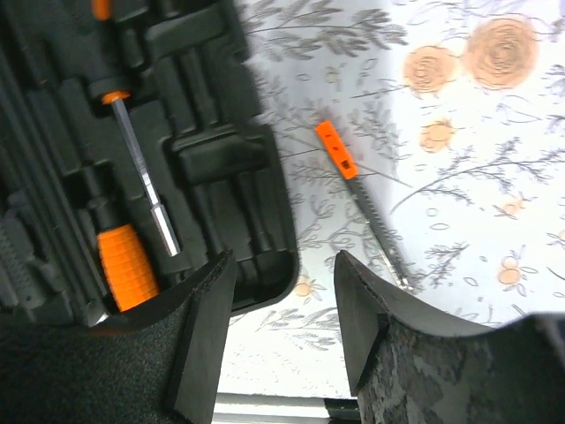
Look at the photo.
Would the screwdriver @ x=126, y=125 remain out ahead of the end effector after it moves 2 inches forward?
Yes
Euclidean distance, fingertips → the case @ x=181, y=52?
Straight-line range from the fingertips to the case: 5.2 inches.
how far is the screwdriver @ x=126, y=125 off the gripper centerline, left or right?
With respect to the gripper tips, the lateral displacement of the screwdriver @ x=126, y=125 is 3.7 inches left.
